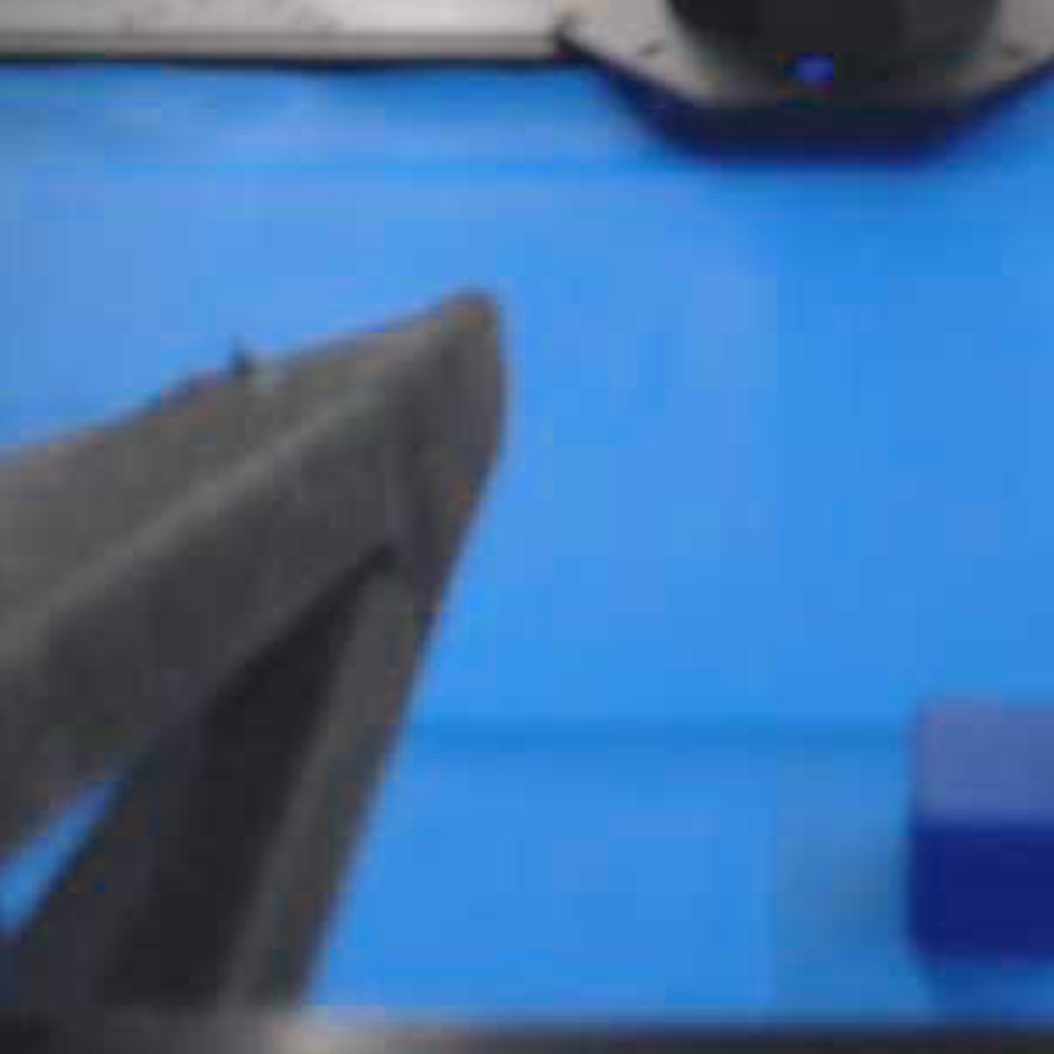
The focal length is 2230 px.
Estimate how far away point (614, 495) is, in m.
0.610
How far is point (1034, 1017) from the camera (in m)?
0.463
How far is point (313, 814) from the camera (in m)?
0.132
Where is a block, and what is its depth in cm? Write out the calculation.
Position in the image: (1006, 821)
Endpoints: (995, 960), (1009, 705)
Size in the image = √((1009 - 995)² + (960 - 705)²) = 255 px
Real size ≈ 5.4 cm
Depth = focal length × real size / size in the image = 2230 × 5.4 / 255 = 47.2 cm
